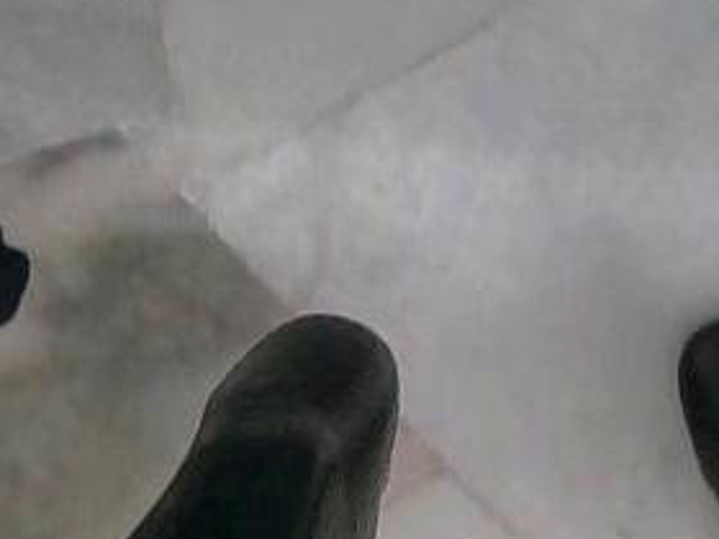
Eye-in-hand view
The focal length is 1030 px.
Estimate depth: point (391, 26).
612 millimetres.

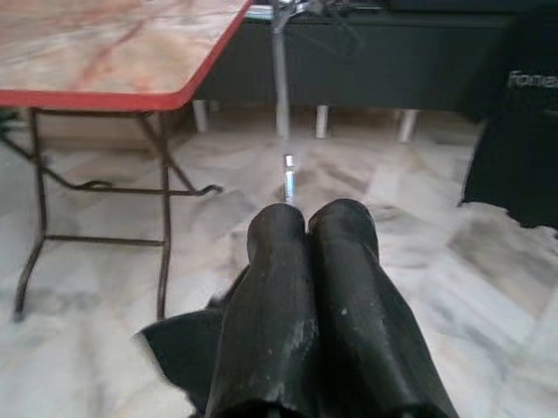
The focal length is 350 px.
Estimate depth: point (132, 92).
330 millimetres.

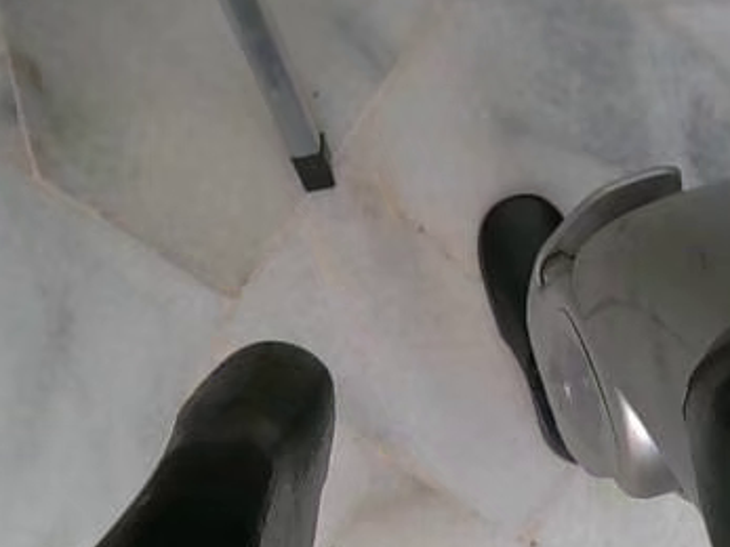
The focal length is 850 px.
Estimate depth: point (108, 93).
612 millimetres.

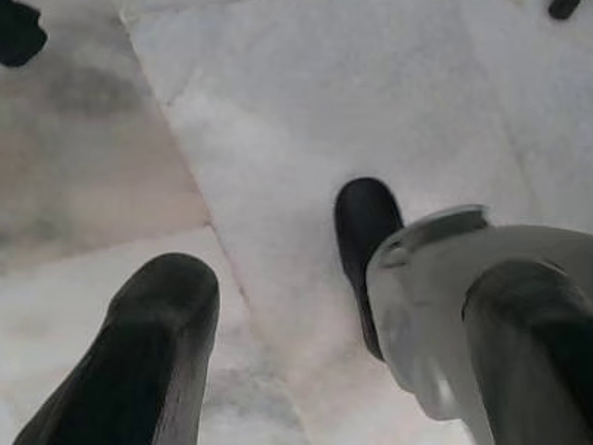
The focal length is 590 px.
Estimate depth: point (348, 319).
592 millimetres.

